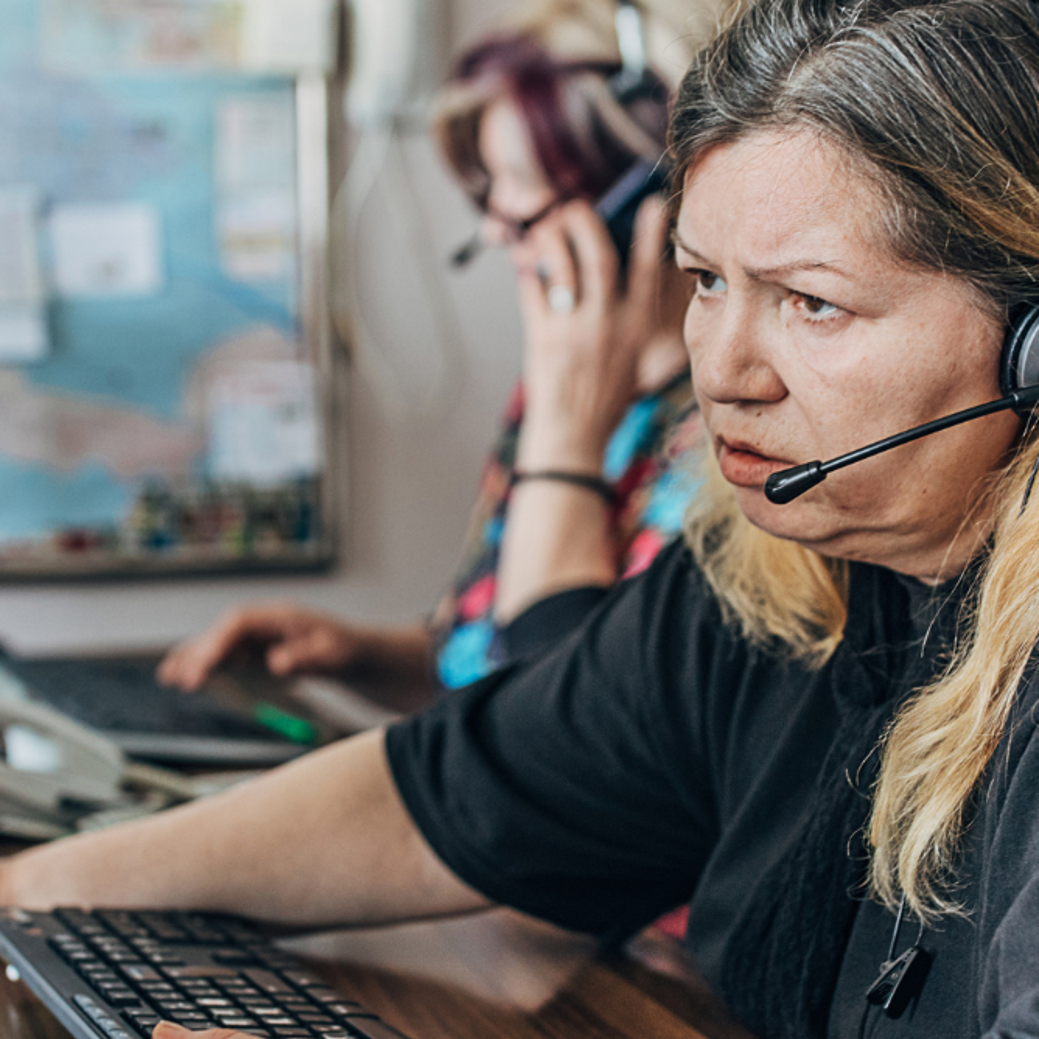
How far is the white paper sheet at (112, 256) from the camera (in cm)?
210.0
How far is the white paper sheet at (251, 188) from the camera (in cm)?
213.7
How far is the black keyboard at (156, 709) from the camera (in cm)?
150.6
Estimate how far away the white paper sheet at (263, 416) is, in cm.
218.0
